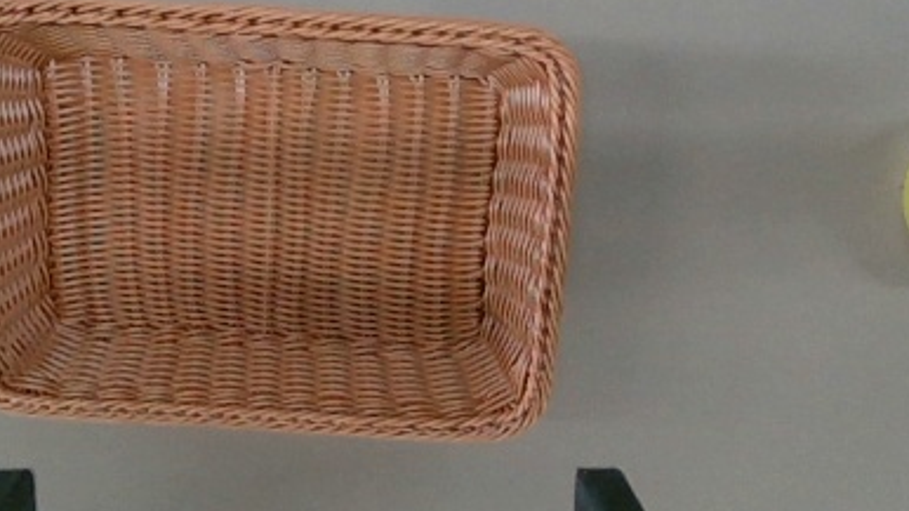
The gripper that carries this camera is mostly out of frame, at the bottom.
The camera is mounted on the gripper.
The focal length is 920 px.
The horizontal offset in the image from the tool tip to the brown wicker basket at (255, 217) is six centimetres to the left.
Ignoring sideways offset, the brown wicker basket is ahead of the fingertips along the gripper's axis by forty centimetres.
